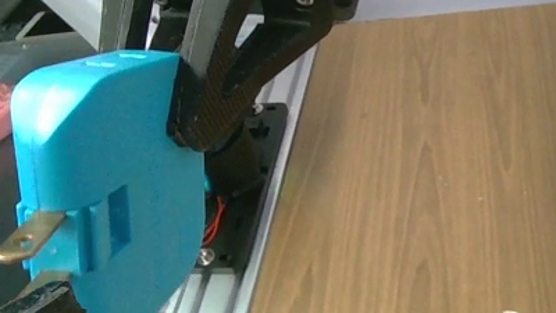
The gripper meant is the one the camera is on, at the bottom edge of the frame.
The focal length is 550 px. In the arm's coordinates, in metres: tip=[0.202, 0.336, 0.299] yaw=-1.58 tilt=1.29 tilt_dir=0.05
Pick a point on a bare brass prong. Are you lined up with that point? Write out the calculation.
Bare brass prong: pixel (28, 241)
Going straight down, the gripper lands: below the picture
Gap right in the picture ≈ -0.057 m
Gap up in the picture ≈ 0.010 m
Picture right, in the arm's axes = (cos(yaw), sin(yaw)) = (cos(-1.58), sin(-1.58)) = (-0.009, -1.000)
Picture up, in the arm's axes = (-sin(yaw), cos(yaw)) = (1.000, -0.009)
Move = gap right × picture right + gap up × picture up = -0.057 × (-0.009, -1.000) + 0.010 × (1.000, -0.009) = (0.011, 0.057) m
New position = tip + move = (0.202, 0.336) + (0.011, 0.057) = (0.213, 0.393) m
Distance to move = √(0.011² + 0.057²) = 0.058 m
Lined up (within 0.02 m)? 0.058 ≥ 0.02, so no
